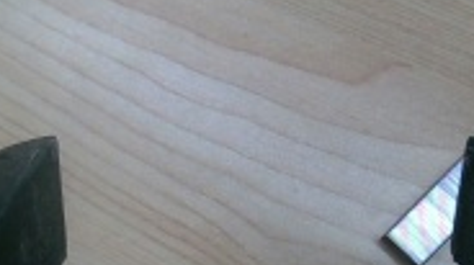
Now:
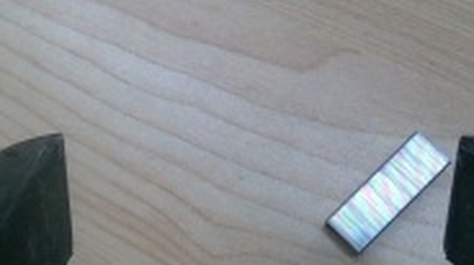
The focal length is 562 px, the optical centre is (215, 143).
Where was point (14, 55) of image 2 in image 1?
[59, 64]
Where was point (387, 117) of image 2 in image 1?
[441, 131]
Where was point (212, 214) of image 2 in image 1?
[267, 227]
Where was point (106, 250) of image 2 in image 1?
[159, 263]
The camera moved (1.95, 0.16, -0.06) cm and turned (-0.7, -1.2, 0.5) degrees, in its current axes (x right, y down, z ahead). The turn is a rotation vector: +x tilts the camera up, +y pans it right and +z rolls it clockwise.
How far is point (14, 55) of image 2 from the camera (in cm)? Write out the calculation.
Match in image 1: (59, 64)
Lens distortion: small
Without the rotation = (59, 64) rotated by (0.7, 1.2, -0.5) degrees = (71, 59)
Parallax in x = 71 - 14 = 57 px
Pixels from centre = 71 - 215 = -144 px
Depth = (focal length * move right - pixels from centre * move ahead) / parallax = (562 * 1.95 - (-144) * (-0.06)) / 57 = (1095.9 - 8.64) / 57 = 1087.26 / 57 = 19.1 cm
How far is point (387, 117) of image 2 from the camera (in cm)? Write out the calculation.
Match in image 1: (441, 131)
Lens distortion: small
Without the rotation = (441, 131) rotated by (0.7, 1.2, -0.5) degrees = (455, 122)
Parallax in x = 455 - 387 = 68 px
Pixels from centre = 455 - 215 = 240 px
Depth = (focal length * move right - pixels from centre * move ahead) / parallax = (562 * 1.95 - 240 * (-0.06)) / 68 = (1095.9 - (-14.4)) / 68 = 1110.3 / 68 = 16.3 cm
